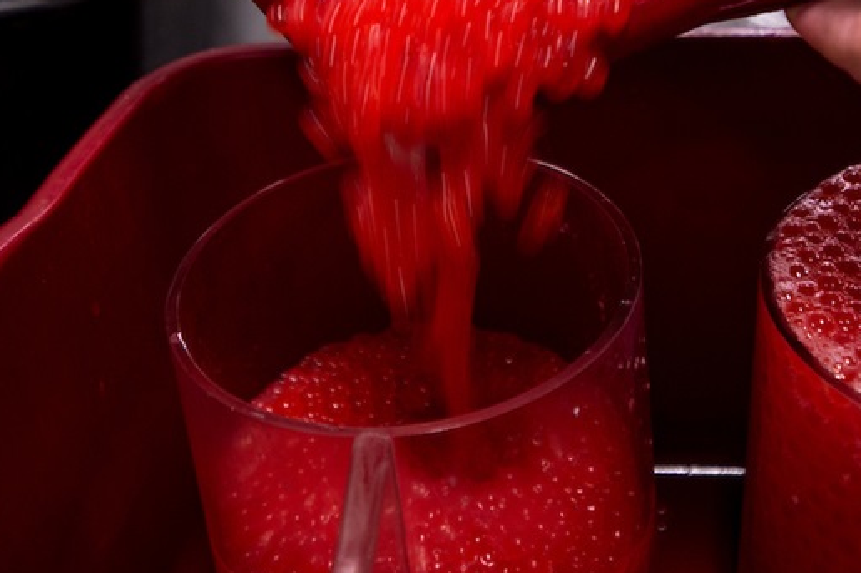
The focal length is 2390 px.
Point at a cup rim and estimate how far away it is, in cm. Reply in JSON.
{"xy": [412, 426], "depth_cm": 52.5}
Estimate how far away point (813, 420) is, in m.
0.54
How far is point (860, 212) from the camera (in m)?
0.57
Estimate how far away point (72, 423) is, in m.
0.58
